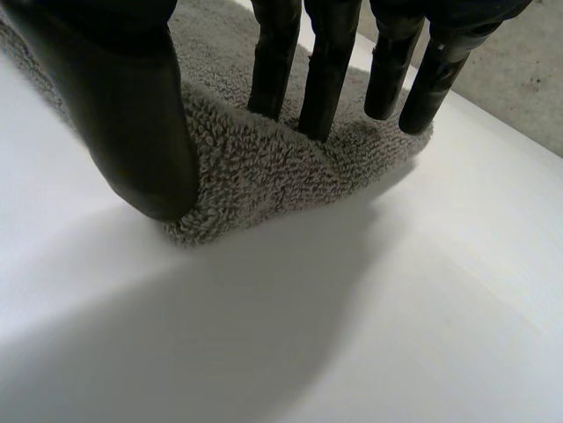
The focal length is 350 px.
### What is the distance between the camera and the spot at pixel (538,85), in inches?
Close to 22.2 in.

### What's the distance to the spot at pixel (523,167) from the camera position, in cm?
About 48.3 cm from the camera.

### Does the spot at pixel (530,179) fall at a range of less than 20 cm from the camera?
No

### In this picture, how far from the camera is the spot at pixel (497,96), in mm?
Around 604 mm.

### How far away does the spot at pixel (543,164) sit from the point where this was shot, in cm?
51.4 cm, roughly.

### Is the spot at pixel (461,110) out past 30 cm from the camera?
Yes

